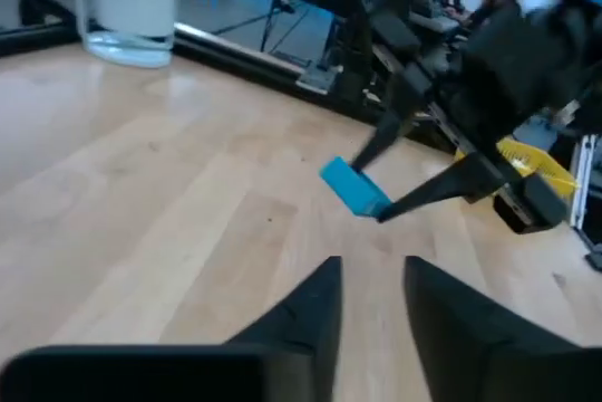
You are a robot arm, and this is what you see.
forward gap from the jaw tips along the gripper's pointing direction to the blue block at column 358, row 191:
13.1cm
